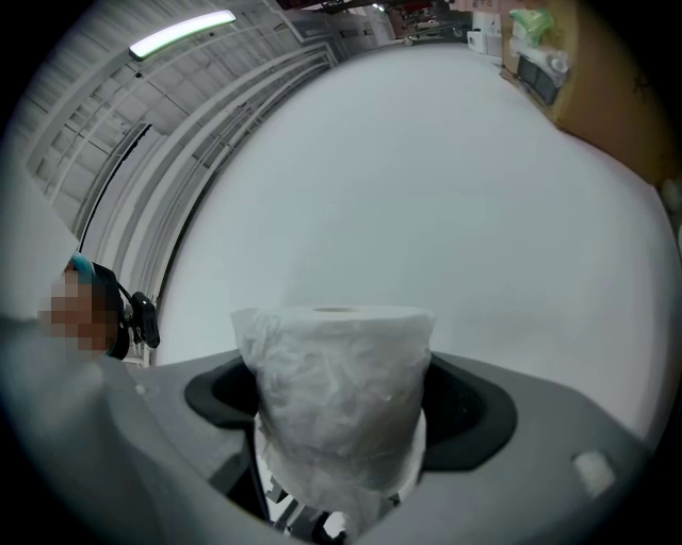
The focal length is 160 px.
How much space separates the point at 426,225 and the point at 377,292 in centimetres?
13.2

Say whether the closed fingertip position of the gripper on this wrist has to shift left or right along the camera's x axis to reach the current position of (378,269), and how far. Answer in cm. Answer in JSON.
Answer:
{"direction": "right", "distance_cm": 6.4}

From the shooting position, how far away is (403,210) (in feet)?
0.85

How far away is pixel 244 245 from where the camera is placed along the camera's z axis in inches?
17.68

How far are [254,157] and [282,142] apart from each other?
0.26 metres

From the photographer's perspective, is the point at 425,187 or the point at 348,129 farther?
the point at 348,129

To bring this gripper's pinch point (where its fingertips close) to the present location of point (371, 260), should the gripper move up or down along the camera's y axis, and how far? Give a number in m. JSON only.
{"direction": "up", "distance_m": 0.071}

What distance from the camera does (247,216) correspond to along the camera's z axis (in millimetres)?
507

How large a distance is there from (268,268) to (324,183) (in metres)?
0.25

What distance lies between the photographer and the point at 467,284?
18.4 cm

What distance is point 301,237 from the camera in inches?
13.56

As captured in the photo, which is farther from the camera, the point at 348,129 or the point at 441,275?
the point at 348,129

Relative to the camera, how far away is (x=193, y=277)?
609mm

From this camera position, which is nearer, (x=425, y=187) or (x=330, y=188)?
(x=425, y=187)

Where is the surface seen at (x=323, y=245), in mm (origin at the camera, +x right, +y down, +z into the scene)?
(-36, -51, 310)

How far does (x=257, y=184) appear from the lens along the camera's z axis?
22.67 inches

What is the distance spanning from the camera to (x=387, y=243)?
0.25 meters

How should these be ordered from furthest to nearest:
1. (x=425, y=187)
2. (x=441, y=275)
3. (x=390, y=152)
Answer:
1. (x=390, y=152)
2. (x=425, y=187)
3. (x=441, y=275)

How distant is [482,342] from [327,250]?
0.28 metres

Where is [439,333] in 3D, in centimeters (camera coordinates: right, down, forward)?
(12.6, 8.0, 18.2)

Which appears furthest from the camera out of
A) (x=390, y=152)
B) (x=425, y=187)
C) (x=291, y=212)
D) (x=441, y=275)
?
(x=291, y=212)

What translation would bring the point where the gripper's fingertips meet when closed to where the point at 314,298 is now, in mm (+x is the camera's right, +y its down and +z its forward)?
(-41, -5, 173)

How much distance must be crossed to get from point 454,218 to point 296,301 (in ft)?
1.01

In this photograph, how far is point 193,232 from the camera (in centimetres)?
86.1

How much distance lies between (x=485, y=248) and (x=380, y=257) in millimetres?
158

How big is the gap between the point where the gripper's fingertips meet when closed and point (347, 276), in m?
0.17

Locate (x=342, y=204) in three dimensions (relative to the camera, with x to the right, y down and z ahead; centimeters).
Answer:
(0.2, -14.1, 32.3)
